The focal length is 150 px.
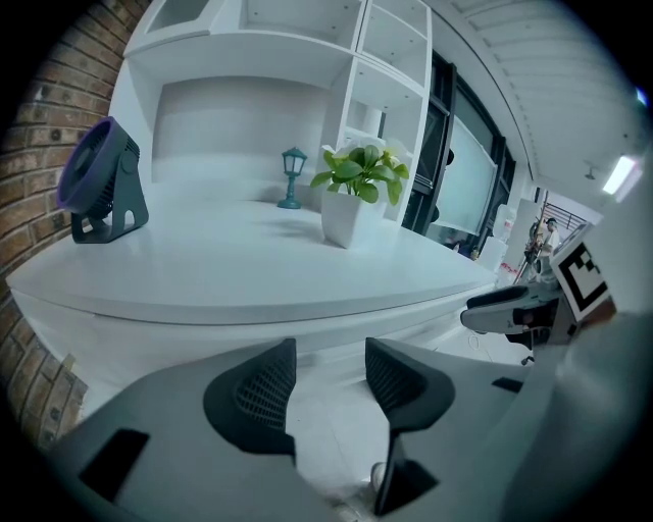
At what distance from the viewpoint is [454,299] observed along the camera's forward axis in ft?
0.536

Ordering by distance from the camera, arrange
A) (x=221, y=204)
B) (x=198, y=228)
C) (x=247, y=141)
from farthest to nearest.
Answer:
(x=247, y=141), (x=221, y=204), (x=198, y=228)

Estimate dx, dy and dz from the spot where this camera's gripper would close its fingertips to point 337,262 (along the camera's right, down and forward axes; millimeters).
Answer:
(0, -53, 51)

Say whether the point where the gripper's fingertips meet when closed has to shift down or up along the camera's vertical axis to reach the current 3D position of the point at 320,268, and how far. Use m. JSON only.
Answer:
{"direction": "up", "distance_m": 0.047}

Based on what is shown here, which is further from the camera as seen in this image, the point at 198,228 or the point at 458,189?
the point at 458,189

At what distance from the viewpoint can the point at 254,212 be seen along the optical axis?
0.338 m

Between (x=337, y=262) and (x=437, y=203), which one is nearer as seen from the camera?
(x=337, y=262)

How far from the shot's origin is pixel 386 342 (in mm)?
87

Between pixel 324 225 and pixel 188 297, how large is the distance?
175 millimetres

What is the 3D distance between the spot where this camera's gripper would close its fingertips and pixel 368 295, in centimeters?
3.6

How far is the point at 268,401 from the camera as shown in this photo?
0.061m

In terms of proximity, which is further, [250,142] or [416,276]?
[250,142]

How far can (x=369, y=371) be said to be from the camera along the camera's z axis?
8.7 cm

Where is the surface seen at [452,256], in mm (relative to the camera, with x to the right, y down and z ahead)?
(277, -13, 295)

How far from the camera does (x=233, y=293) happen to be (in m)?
0.092

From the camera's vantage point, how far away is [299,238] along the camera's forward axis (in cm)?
21.3

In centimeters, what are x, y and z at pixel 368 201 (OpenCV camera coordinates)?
(4.1, -6.4, 15.3)

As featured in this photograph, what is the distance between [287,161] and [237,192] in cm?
27.9

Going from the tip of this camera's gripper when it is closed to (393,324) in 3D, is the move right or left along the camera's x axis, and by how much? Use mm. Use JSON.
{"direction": "right", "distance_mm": 55}

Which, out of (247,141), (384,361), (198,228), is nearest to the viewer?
(384,361)

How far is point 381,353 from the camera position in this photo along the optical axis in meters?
0.078

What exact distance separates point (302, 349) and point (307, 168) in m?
0.701

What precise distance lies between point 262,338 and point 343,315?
0.193 ft

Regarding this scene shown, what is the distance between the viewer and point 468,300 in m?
0.190

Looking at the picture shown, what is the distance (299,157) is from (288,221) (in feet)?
0.824

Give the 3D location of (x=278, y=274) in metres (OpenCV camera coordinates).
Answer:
(-0.041, 0.010, 0.121)

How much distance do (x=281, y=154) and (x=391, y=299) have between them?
695mm
